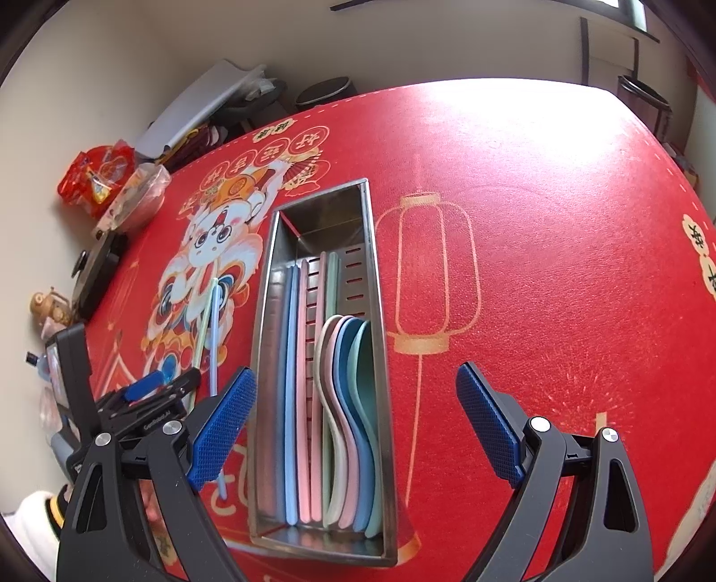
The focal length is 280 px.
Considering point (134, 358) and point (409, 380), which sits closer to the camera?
point (409, 380)

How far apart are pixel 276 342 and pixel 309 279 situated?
6.8 centimetres

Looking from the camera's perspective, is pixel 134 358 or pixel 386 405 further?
pixel 134 358

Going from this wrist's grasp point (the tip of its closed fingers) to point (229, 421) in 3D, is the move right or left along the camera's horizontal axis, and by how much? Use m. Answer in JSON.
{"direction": "left", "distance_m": 0.047}

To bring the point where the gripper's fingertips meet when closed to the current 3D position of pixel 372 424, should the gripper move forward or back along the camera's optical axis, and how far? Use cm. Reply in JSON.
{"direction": "forward", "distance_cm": 2.4}

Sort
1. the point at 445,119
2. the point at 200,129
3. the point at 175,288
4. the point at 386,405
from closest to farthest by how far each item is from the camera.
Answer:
the point at 386,405, the point at 445,119, the point at 175,288, the point at 200,129

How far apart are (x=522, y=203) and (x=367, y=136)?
228 mm

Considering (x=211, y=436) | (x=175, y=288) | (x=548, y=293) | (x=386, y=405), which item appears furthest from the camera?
(x=175, y=288)

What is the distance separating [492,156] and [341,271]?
0.684 feet

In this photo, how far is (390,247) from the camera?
0.772 ft

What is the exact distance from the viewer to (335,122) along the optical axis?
38.7cm

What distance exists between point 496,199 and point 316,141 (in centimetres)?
28.6

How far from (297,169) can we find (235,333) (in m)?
0.238

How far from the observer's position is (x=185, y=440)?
2.60 inches

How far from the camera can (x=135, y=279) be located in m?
0.409

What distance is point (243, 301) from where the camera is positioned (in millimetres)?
269

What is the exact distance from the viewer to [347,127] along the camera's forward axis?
14.40 inches

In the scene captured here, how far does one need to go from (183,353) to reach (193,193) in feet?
1.177

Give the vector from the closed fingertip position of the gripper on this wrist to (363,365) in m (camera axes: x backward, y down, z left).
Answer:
(-0.036, 0.004, -0.005)

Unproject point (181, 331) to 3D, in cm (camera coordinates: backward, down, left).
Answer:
(-28.7, 4.1, 20.7)

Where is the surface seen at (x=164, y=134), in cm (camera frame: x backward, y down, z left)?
(-70.3, -59.9, 69.3)

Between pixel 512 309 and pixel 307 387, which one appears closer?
pixel 512 309

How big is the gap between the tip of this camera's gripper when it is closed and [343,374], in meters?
0.040

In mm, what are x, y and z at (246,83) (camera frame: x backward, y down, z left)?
(-767, -822, 410)

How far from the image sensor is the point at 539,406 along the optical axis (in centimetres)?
13.9

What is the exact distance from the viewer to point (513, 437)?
66 mm

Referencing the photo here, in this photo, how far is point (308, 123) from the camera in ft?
1.379
